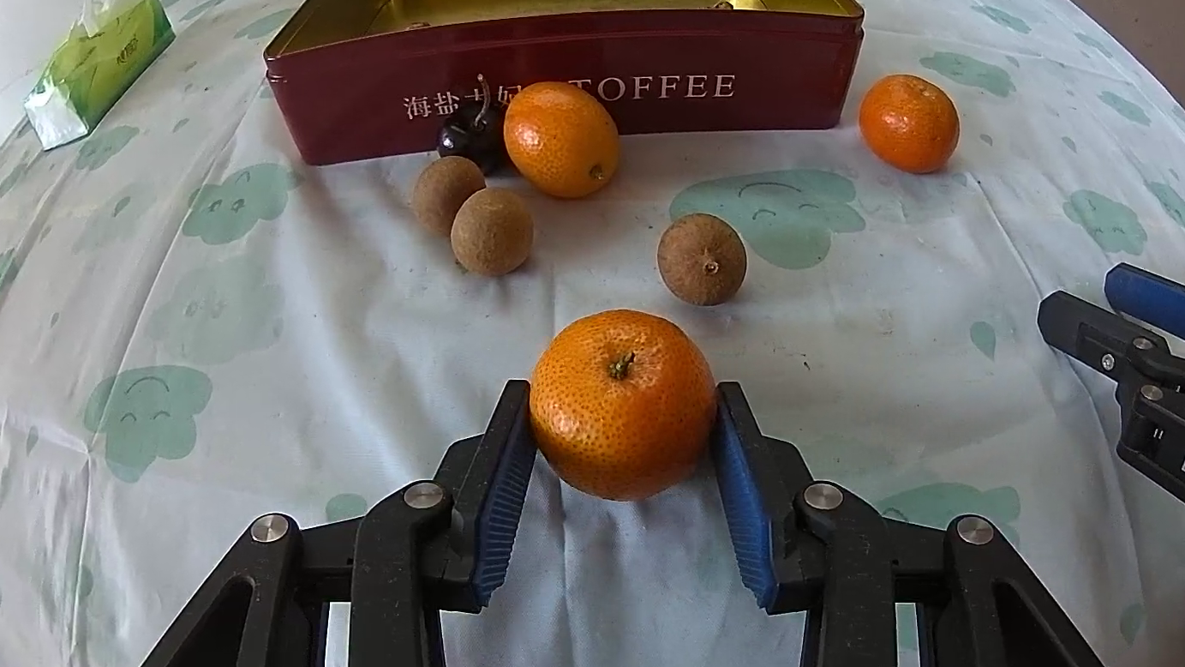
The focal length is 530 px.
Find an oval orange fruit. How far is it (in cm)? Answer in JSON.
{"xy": [625, 395], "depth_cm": 9.7}
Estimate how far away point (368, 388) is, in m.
0.130
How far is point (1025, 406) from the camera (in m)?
0.123
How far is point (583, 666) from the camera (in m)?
0.088
